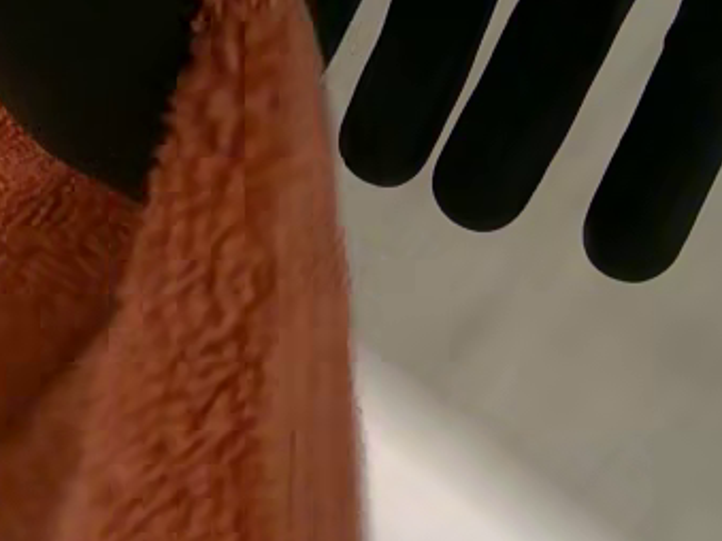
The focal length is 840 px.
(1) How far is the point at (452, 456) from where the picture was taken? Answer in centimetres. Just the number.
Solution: 58.8
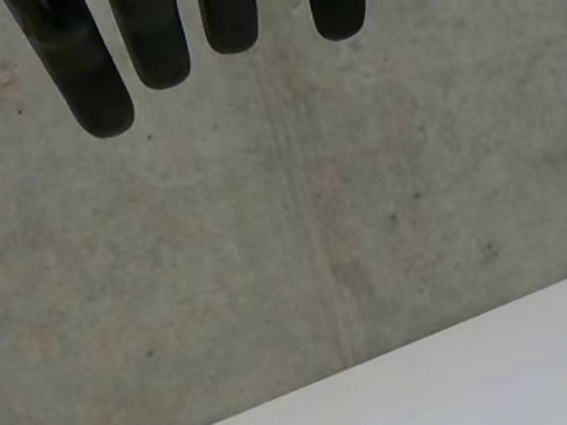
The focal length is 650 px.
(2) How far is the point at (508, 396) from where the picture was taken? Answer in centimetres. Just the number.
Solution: 55.6
